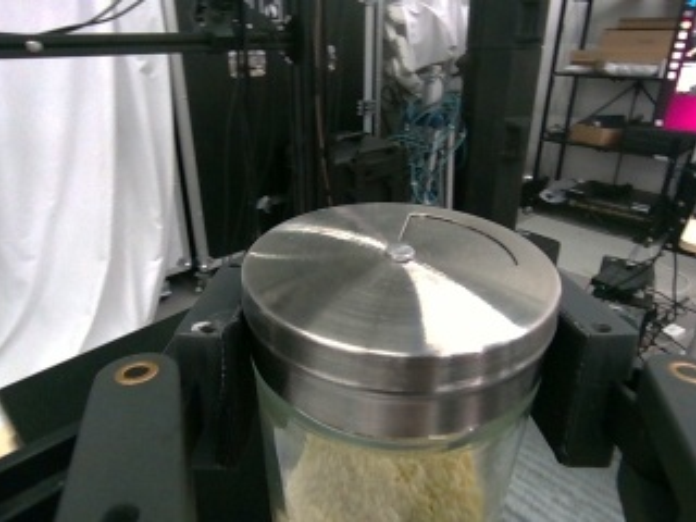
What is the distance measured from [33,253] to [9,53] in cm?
87.1

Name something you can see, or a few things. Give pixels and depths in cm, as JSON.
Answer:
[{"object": "jar", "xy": [399, 359], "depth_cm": 6.3}]

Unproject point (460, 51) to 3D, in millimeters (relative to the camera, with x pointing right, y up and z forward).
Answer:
(520, 976, 2196)

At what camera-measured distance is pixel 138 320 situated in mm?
1694

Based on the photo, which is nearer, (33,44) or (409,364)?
(409,364)

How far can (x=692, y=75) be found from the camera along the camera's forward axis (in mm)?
1164

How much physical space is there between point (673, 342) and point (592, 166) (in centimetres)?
153.1

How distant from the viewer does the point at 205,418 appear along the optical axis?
2.89 inches

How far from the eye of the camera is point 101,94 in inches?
57.85

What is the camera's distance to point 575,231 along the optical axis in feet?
8.811

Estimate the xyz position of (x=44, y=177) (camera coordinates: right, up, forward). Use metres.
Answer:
(-0.960, 0.265, 1.468)

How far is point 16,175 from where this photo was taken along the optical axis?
1418 millimetres

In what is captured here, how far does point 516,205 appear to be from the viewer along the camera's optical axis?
7.982 ft

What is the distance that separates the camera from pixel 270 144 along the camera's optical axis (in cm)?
203.0

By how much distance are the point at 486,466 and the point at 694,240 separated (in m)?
1.164

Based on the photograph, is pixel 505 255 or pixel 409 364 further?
pixel 505 255

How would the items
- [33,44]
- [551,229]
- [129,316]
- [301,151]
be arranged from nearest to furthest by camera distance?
[33,44] < [301,151] < [129,316] < [551,229]

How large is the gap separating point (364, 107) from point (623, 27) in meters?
1.422
